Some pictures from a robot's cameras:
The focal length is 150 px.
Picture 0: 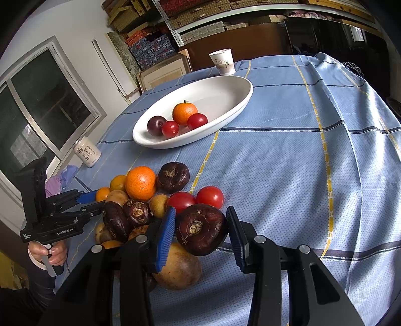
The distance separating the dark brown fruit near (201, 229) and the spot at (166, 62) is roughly 153.8 centimeters.
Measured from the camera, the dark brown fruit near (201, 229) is 10.6 centimeters away.
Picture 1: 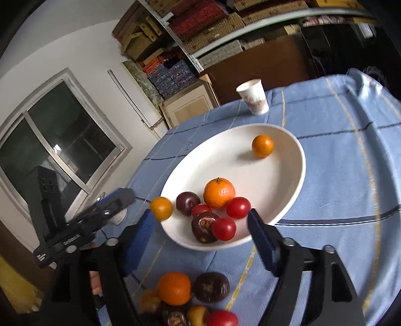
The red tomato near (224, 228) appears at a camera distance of 15.8 centimeters.
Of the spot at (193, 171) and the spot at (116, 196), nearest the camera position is the spot at (116, 196).
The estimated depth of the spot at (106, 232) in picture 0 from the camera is 15.9 centimeters.
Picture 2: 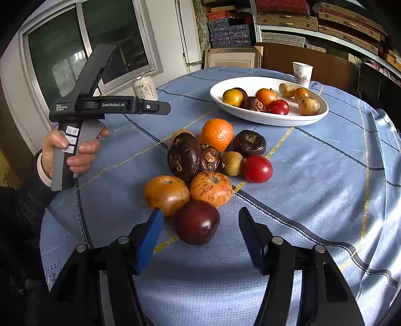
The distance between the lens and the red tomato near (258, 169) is 15.3 centimeters.
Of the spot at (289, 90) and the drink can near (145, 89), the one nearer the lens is the spot at (289, 90).
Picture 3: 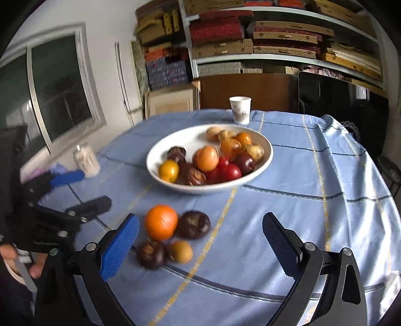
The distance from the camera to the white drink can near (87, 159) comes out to 33.2 centimeters.
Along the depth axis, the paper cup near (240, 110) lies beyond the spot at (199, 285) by 32.3 centimeters.
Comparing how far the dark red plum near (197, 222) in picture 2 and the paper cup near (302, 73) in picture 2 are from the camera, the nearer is the dark red plum.
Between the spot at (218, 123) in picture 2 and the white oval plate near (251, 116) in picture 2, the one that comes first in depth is the spot at (218, 123) in picture 2.
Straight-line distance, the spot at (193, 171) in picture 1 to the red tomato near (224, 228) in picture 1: 19.1 centimeters.
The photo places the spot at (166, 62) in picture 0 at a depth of 117.0 centimeters.
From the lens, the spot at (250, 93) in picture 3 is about 113.0 centimeters away.
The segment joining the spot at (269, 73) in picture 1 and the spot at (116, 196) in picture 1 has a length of 121.7 centimeters.
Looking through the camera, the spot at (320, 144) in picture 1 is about 19.9 centimeters away.
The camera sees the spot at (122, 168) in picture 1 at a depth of 130.6 centimeters.
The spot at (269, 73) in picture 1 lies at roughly 89.5 centimeters from the camera.
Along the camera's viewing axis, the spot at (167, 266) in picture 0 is 10.3 centimeters out.
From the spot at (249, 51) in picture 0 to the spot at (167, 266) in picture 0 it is 134.8 centimeters.
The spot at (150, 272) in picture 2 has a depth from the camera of 11.0 centimeters.
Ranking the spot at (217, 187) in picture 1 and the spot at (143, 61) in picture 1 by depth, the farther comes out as the spot at (143, 61) in picture 1.
